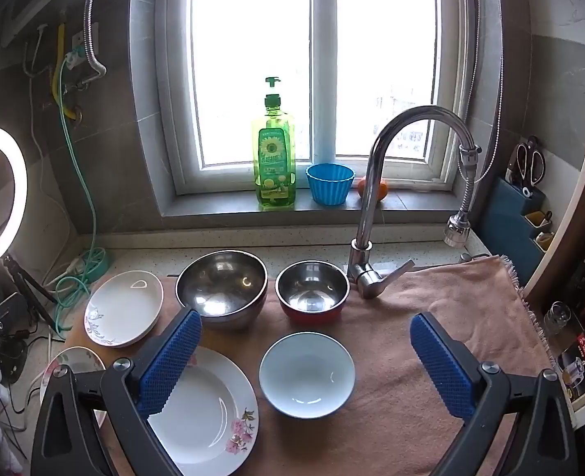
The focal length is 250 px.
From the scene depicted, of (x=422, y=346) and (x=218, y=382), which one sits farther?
(x=218, y=382)

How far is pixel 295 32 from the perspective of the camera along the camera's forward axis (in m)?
0.443

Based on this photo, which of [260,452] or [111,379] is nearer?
[111,379]

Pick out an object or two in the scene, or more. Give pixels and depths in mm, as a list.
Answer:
- bowls [222, 286]: 406 mm
- green soap bottle [274, 161]: 505 mm
- tall faucet [369, 192]: 362 mm
- pale blue bowl [307, 374]: 296 mm

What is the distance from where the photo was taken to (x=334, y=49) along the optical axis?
45.0 cm

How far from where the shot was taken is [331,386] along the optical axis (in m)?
0.270

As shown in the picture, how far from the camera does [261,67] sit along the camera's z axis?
0.499m

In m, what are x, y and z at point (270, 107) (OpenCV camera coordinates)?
(-0.047, -0.262, 0.464)

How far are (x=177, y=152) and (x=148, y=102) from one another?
16.3 centimetres

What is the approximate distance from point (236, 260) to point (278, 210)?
18.4cm

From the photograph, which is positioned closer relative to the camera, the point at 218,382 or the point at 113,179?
the point at 218,382

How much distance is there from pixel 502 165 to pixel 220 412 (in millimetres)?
753

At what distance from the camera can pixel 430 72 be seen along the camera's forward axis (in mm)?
504

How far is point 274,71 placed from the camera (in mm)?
506

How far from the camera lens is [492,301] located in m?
0.369

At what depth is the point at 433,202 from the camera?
0.586 m

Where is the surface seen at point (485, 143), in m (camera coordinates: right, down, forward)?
(0.466, -0.234, 0.453)

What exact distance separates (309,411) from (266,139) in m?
0.464
